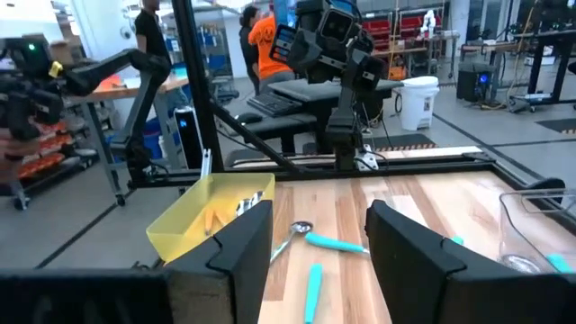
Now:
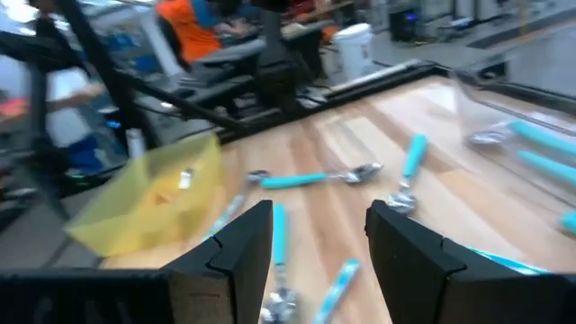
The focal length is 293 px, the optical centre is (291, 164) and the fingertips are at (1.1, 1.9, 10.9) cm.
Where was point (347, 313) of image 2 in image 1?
out of view
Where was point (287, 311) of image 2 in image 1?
out of view
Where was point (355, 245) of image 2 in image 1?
[374, 321]
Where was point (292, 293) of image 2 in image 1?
out of view
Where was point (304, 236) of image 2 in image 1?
[334, 301]
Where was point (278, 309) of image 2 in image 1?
out of view
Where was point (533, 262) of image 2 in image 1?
out of view
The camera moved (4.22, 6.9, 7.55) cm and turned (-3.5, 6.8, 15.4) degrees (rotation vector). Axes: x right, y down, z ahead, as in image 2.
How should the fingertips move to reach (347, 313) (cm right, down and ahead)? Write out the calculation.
Match in image 1: out of view, so can't triangulate
Estimated depth: about 26.0 cm
Right of the camera = (x - centre x) * depth / focal length = (347 - 291) * 26.0 / 293 = 5.0 cm
Down from the camera = (y - centre y) * depth / focal length = (313 - 164) * 26.0 / 293 = 13.2 cm
From the fingertips = (right, down, depth) - fingertips = (5.0, 13.2, 26.0) - (1.1, 1.9, 10.9) = (3.9, 11.3, 15.1) cm
Would the fingertips close on that exact spot? no
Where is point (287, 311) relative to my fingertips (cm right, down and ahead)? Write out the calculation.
Match in image 1: out of view, so can't triangulate
Estimated depth: about 26.0 cm
Right of the camera: about -0.4 cm
Down from the camera: about 13.2 cm
From the fingertips = (right, down, depth) - fingertips = (-0.4, 13.2, 26.0) - (1.1, 1.9, 10.9) = (-1.5, 11.3, 15.1) cm
Would the fingertips close on that exact spot? no
